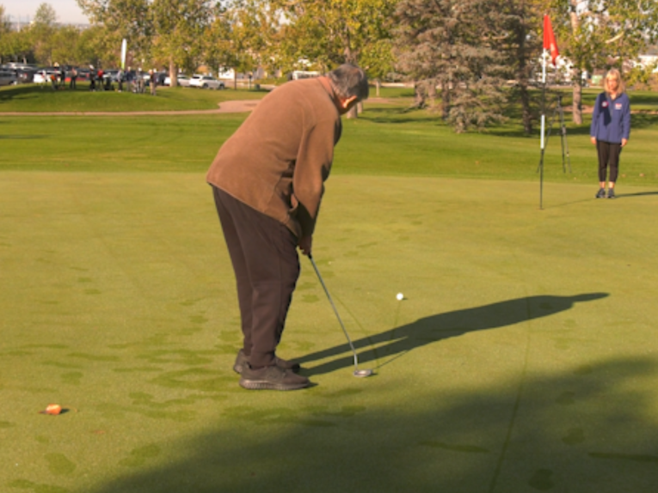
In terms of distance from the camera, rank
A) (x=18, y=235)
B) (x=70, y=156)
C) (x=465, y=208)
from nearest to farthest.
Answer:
(x=18, y=235)
(x=465, y=208)
(x=70, y=156)

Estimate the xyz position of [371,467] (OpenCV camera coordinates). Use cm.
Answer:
(19, 98, 420)

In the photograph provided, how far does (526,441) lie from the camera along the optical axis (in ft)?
14.8

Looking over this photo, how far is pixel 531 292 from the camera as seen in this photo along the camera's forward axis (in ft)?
26.1

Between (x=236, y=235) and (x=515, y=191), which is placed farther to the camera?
(x=515, y=191)

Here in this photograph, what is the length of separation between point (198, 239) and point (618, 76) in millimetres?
7752

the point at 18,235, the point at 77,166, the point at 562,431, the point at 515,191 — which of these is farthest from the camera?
the point at 77,166

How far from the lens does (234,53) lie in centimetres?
6451

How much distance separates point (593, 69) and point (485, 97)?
1057 centimetres

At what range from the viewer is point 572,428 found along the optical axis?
4.71m

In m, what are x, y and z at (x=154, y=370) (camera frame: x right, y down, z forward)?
(-1.04, 0.74, 5.67)

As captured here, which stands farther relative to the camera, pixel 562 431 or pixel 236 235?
pixel 236 235

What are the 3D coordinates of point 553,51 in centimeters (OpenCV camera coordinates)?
(462, -403, 1935)

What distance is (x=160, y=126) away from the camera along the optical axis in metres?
40.2

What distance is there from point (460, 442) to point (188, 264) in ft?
16.2

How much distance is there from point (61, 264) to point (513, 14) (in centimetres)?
3584

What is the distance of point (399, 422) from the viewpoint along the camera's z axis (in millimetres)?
4808

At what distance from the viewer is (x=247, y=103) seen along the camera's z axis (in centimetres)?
6549

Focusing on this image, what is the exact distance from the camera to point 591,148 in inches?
1361

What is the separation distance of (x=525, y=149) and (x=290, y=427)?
29.1m

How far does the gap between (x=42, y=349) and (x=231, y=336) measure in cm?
125

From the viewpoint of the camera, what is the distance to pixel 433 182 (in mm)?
17314

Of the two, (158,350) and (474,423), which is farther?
(158,350)
